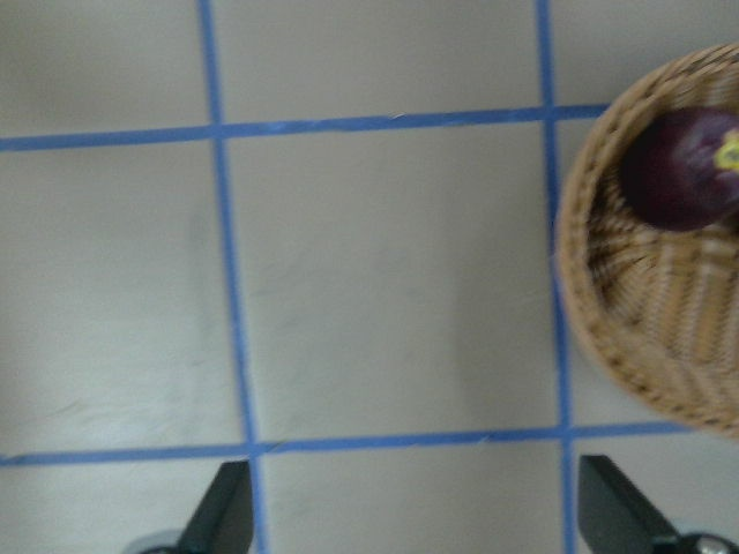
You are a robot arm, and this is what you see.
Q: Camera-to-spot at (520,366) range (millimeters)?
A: approx. 398 mm
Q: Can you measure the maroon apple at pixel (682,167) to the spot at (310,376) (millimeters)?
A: approx. 285 mm
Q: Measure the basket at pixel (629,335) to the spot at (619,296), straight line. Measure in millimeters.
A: approx. 29 mm
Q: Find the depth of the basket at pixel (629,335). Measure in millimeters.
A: approx. 377 mm
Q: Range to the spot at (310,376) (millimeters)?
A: approx. 399 mm
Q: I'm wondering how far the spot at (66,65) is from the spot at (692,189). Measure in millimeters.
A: approx. 426 mm
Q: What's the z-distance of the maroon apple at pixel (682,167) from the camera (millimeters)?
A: approx. 330 mm
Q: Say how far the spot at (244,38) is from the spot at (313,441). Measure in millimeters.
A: approx. 295 mm
